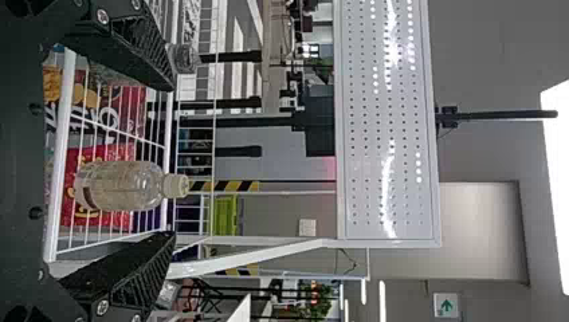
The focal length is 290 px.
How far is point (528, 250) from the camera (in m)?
1.96
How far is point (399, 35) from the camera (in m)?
0.59
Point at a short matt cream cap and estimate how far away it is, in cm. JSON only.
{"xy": [176, 185], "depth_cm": 35.9}
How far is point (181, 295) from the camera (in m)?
2.28
